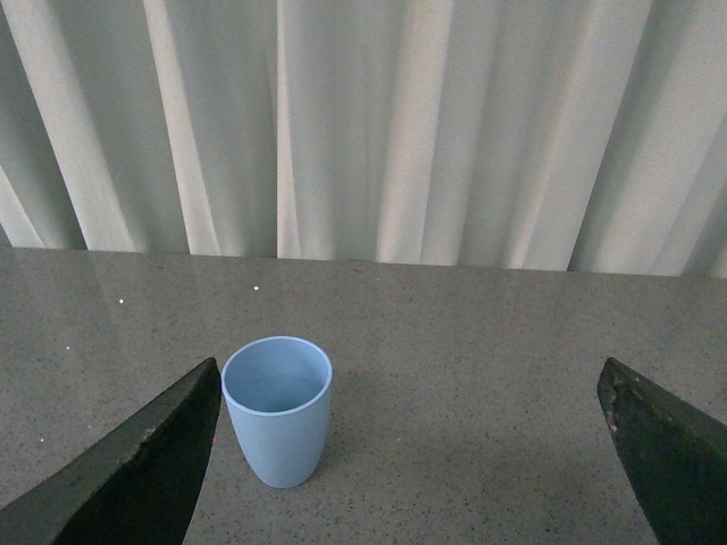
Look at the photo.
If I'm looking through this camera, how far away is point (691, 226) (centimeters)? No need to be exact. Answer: 63 centimeters
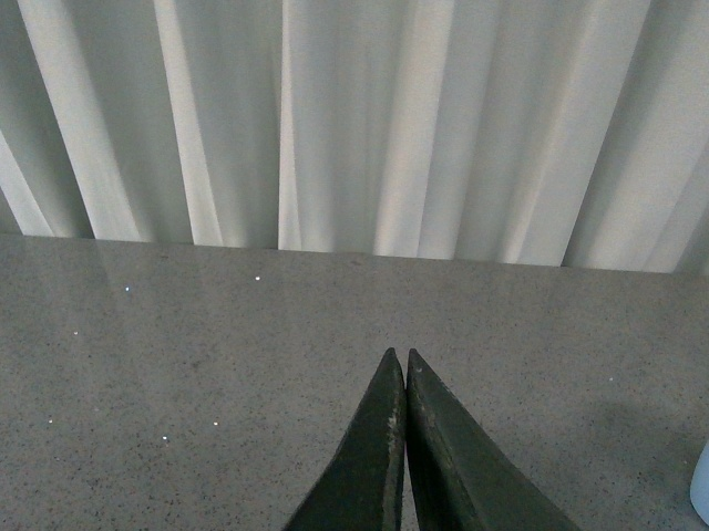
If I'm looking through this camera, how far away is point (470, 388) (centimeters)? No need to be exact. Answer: 46 centimeters
